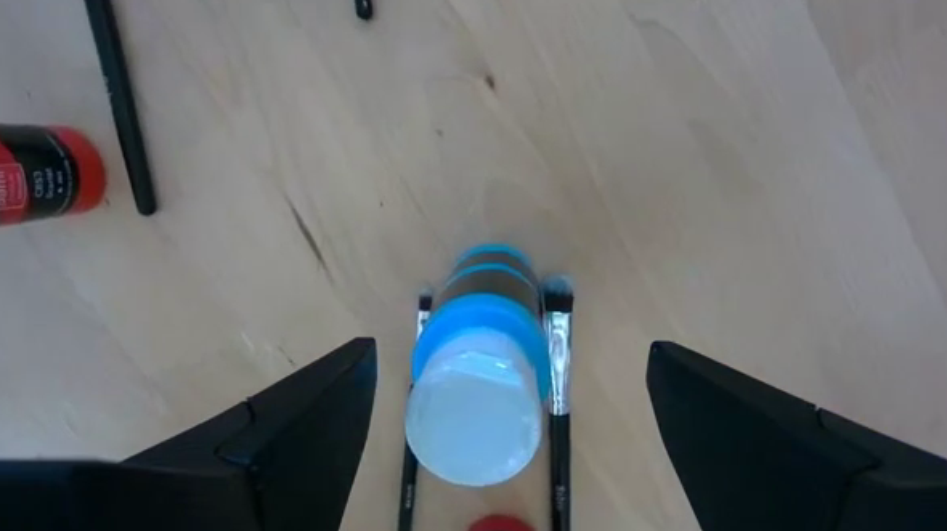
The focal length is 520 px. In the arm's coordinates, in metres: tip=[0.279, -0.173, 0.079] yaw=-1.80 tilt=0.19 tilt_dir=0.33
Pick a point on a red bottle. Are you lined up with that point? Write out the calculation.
Red bottle: pixel (24, 170)
Going straight down, the gripper lands at: (510, 361)
Gap right in the picture: about -0.156 m
Gap up in the picture: about 0.041 m
Picture right, in the arm's axes = (cos(yaw), sin(yaw)) = (cos(-1.80), sin(-1.80)) = (-0.227, -0.974)
Picture up, in the arm's axes = (-sin(yaw), cos(yaw)) = (0.974, -0.227)
Move = gap right * picture right + gap up * picture up = -0.156 * (-0.227, -0.974) + 0.041 * (0.974, -0.227) = (0.075, 0.143) m
Target = tip + move = (0.279, -0.173) + (0.075, 0.143) = (0.354, -0.030) m
Length of the move = sqrt(0.075^2 + 0.143^2) = 0.161 m
Lined up (within 0.02 m)? 0.161 >= 0.02, so no
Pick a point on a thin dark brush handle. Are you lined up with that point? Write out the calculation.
Thin dark brush handle: pixel (559, 419)
Going straight down, the gripper lands at: (510, 361)
Gap right in the picture: about 0.019 m
Gap up in the picture: about -0.054 m
Picture right, in the arm's axes = (cos(yaw), sin(yaw)) = (cos(-1.80), sin(-1.80)) = (-0.227, -0.974)
Picture up, in the arm's axes = (-sin(yaw), cos(yaw)) = (0.974, -0.227)
Move = gap right * picture right + gap up * picture up = 0.019 * (-0.227, -0.974) + (-0.054) * (0.974, -0.227) = (-0.057, -0.006) m
Target = tip + move = (0.279, -0.173) + (-0.057, -0.006) = (0.222, -0.179) m
Length of the move = sqrt((-0.057)^2 + (-0.006)^2) = 0.057 m
Lined up (within 0.02 m)? 0.057 >= 0.02, so no
